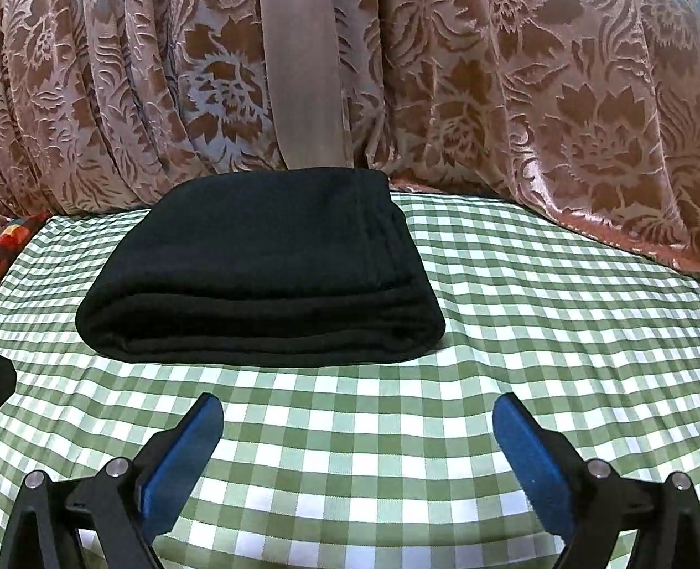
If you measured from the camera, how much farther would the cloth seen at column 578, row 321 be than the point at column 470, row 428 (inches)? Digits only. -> 2.9
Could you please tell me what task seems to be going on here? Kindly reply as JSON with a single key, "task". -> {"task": "folding or handling a black cloth item"}
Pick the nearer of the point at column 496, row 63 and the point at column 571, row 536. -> point at column 571, row 536
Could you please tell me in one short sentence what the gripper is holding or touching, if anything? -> The gripper is open and is not holding anything.
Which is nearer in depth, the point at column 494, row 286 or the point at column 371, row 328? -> point at column 371, row 328
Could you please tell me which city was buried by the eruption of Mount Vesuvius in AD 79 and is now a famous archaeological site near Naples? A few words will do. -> Pompeii, in Italy
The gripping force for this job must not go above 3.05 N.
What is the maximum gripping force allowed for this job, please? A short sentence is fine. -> The maximum gripping force allowed is 3.05 N.
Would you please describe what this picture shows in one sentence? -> A folded black fabric item lies on a green and white checked cloth in front of brown patterned curtains, with two gripper fingers with blue pads visible at the bottom.
